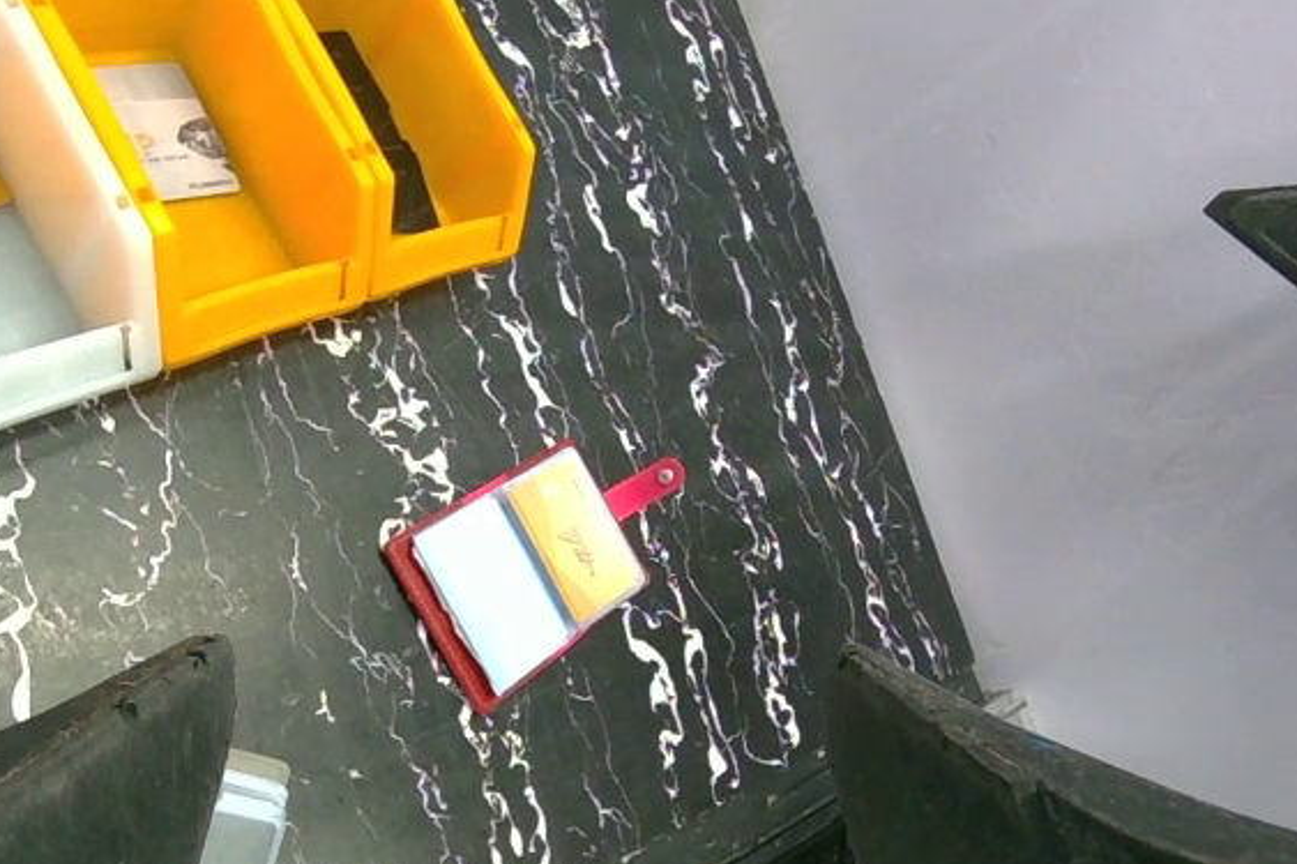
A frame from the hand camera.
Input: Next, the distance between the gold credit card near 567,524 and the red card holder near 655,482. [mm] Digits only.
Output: 100
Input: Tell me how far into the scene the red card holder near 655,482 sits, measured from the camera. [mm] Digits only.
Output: 654
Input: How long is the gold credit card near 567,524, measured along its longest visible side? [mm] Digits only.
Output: 91
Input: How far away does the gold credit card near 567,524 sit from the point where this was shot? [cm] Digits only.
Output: 57.9
